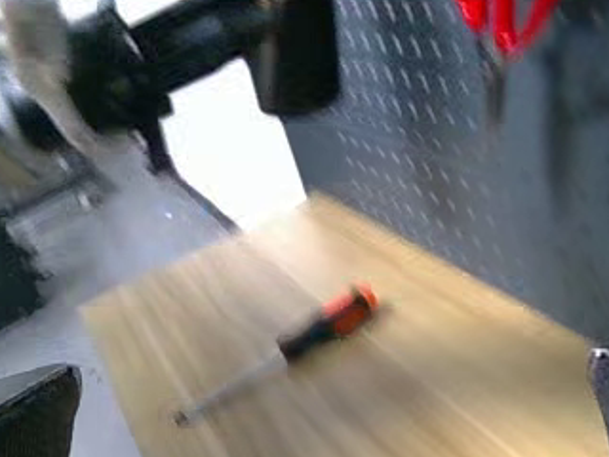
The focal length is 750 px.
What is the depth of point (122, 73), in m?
0.363
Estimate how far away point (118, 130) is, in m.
0.376
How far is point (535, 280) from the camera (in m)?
0.492
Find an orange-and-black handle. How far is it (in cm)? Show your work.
Pixel: (353, 309)
Edges: (282, 355), (375, 295)
Size in the image = sqrt((375 - 282)^2 + (355 - 295)^2) = 111 px
Physical size: about 8.8 cm
Depth = focal length * physical size / size in the image = 750 * 8.8 / 111 = 59.5 cm
